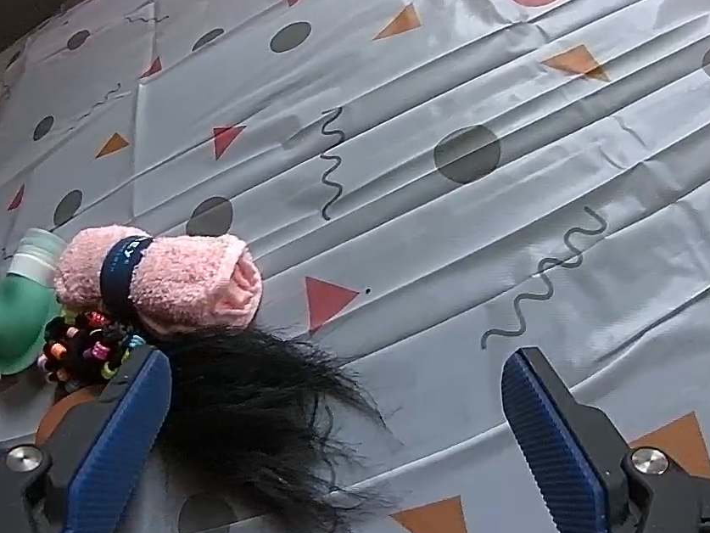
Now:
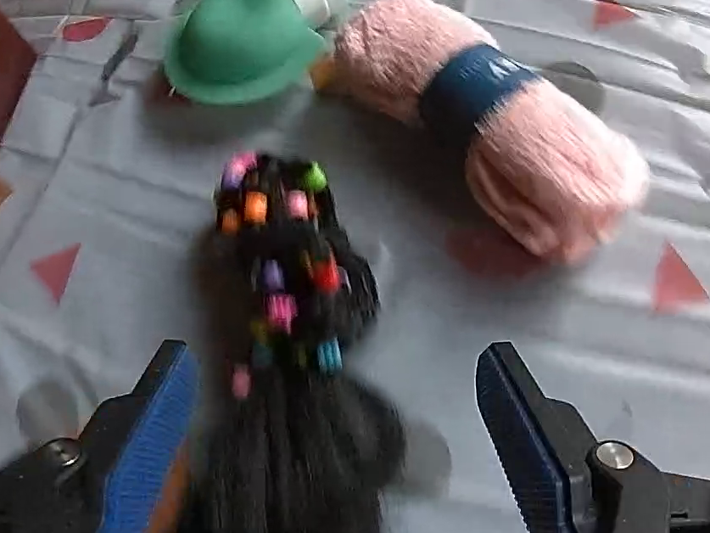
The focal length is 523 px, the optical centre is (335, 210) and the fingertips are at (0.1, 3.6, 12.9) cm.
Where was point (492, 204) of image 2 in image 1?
[160, 334]
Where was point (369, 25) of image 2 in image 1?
[63, 271]
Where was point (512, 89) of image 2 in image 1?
[137, 259]
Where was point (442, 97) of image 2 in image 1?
[108, 290]
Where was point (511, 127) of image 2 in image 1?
[141, 284]
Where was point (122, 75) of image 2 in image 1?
out of view
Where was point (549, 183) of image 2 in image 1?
[171, 304]
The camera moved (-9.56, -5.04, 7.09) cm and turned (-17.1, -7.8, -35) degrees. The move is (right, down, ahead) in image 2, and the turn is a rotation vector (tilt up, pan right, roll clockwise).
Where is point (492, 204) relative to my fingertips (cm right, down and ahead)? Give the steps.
Match in image 1: (160, 334)
Lens distortion: too large to triangulate
Depth by eye ~ 16.2 cm
Right of the camera = (x - centre x) * depth / focal length = (492 - 335) * 16.2 / 523 = 4.9 cm
Down from the camera = (y - centre y) * depth / focal length = (204 - 210) * 16.2 / 523 = -0.2 cm
Offset = (right, down, depth) - fingertips = (4.9, -0.2, 16.2) - (0.1, 3.6, 12.9) = (4.8, -3.8, 3.3) cm
Between the fingers? no
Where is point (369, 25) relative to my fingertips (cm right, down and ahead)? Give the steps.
Match in image 1: (63, 271)
Lens distortion: too large to triangulate
Depth by eye ~ 18.6 cm
Right of the camera ~ 1.3 cm
Down from the camera ~ -6.9 cm
Offset = (right, down, depth) - fingertips = (1.3, -6.9, 18.6) - (0.1, 3.6, 12.9) = (1.2, -10.5, 5.7) cm
Between the fingers? no
